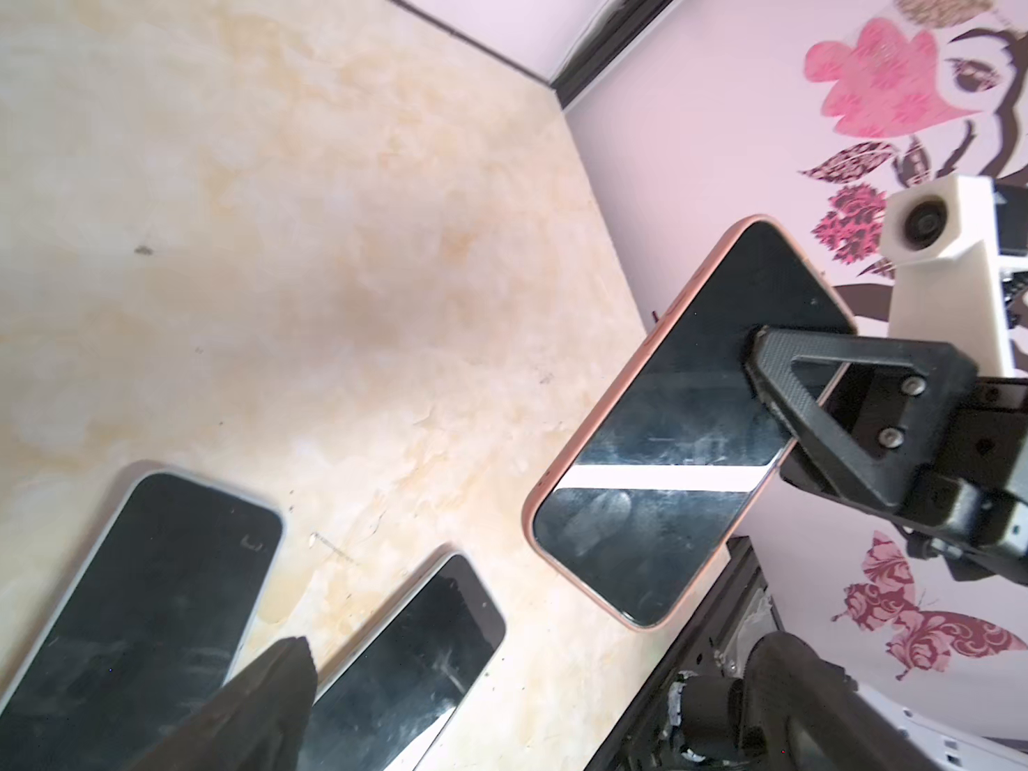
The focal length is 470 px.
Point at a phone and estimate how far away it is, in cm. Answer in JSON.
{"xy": [642, 495], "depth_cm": 17.6}
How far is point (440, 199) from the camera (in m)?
0.457
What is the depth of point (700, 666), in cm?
50.2
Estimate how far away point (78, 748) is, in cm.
18.5
